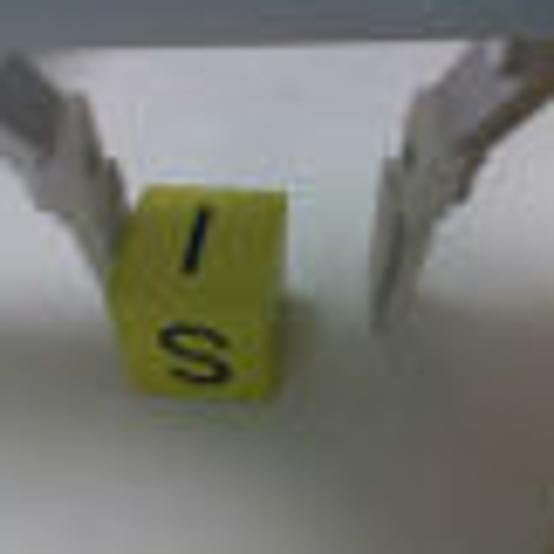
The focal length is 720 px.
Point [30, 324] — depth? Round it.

0.18 m

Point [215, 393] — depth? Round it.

0.16 m

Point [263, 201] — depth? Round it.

0.16 m

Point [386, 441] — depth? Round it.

0.16 m

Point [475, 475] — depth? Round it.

0.15 m

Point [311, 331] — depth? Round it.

0.18 m

